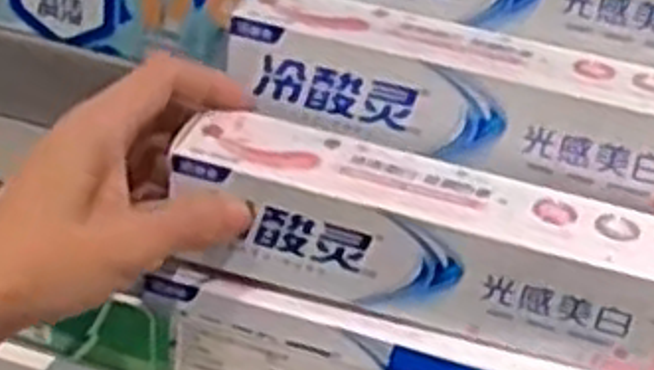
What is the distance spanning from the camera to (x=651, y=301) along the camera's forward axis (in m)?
0.440

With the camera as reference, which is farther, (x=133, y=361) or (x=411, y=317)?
(x=133, y=361)

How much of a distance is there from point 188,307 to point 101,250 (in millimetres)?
71

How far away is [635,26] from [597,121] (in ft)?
0.158

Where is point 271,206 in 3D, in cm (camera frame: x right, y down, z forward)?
(-2.2, 0.9, 47.3)

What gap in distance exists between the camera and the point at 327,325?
1.575 ft

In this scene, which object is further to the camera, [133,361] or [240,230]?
[133,361]

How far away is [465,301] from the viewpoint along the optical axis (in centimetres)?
46.6

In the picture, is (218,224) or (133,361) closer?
(218,224)

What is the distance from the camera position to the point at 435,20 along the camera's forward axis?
51.0 cm

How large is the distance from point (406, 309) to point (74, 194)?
138 mm

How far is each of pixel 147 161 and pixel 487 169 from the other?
0.474ft

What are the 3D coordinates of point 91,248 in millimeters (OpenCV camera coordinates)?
(-87, 24, 443)

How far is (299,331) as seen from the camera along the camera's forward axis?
1.602 ft

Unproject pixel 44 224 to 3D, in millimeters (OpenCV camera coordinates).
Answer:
(-103, 15, 437)

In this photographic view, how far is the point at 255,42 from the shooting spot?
502mm

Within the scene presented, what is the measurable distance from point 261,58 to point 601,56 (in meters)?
0.142

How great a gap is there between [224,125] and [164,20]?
3.98 inches

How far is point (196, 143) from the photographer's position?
480mm

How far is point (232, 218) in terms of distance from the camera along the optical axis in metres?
0.474

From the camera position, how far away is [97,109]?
0.456m
